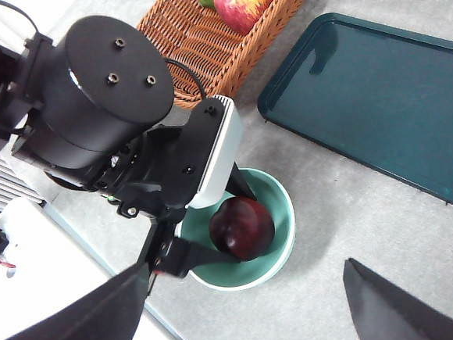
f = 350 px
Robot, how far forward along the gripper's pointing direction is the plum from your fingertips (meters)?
About 0.167 metres along the axis.

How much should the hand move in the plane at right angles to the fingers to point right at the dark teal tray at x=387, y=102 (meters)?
Go 0.152 metres right and 0.019 metres up.

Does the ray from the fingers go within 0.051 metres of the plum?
nope

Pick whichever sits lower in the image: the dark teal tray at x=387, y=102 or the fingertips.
The fingertips are lower in the image.

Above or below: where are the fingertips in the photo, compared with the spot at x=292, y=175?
The fingertips appear below the spot at x=292, y=175 in the photo.

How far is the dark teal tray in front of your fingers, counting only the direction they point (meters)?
0.282 metres from the fingertips.

